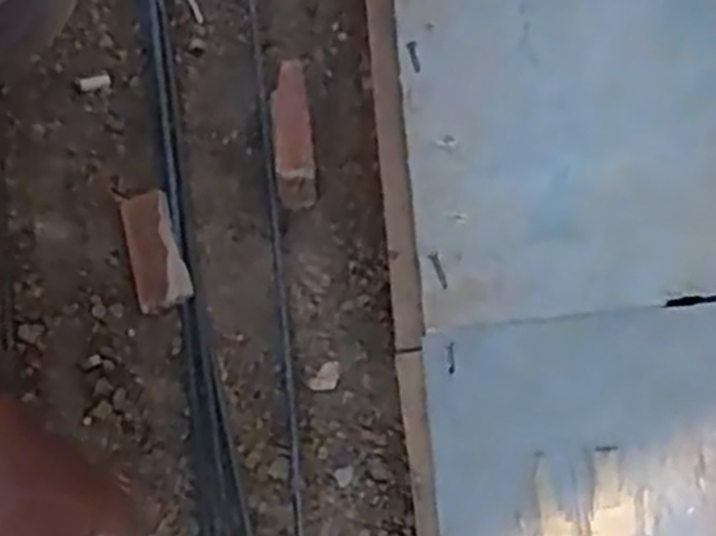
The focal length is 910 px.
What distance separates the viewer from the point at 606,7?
1.897 ft

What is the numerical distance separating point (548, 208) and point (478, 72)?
0.321 ft

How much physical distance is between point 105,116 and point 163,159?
0.055 metres

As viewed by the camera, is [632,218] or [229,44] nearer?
[632,218]

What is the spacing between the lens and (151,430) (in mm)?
565

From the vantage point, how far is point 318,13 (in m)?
0.702

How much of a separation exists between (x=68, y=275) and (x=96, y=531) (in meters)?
0.272

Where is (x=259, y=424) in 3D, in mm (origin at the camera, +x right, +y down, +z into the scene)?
(-64, 101, 573)

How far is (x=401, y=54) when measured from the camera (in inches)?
23.39

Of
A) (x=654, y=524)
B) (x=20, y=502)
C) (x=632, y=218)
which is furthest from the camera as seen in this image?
(x=632, y=218)

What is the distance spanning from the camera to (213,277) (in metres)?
0.609

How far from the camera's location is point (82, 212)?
0.615 m

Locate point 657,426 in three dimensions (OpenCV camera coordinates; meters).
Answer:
(0.155, 0.084, 0.482)

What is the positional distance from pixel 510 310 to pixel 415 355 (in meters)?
0.058

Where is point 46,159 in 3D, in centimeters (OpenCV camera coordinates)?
(-21.9, -7.5, 63.7)

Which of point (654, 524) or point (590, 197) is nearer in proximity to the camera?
point (654, 524)

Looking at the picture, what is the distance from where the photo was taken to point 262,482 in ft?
1.843

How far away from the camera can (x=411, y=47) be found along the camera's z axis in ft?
1.943

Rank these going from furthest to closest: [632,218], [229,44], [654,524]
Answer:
[229,44] > [632,218] > [654,524]

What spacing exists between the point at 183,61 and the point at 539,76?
259mm

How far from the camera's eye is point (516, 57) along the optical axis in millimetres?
577

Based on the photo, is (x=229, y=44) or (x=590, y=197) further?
(x=229, y=44)

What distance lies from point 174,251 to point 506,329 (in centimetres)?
22.4
